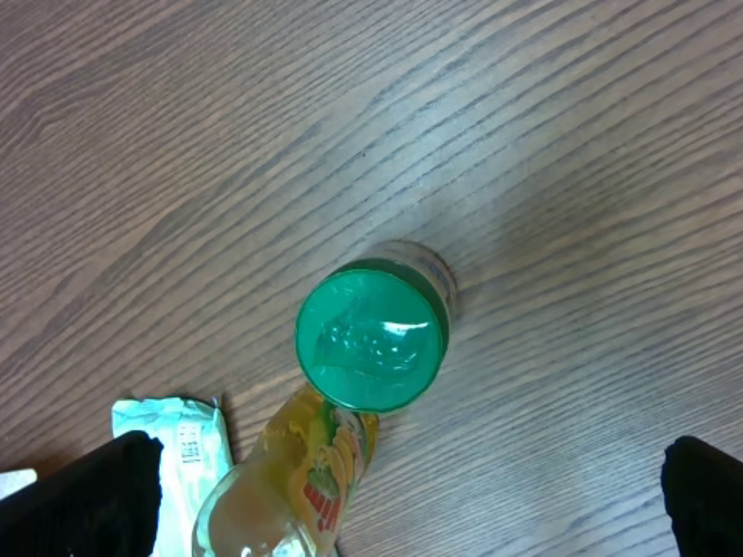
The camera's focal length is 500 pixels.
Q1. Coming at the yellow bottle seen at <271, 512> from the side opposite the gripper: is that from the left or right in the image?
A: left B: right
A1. A: left

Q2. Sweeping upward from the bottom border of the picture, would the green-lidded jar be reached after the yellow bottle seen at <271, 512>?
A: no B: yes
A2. B: yes

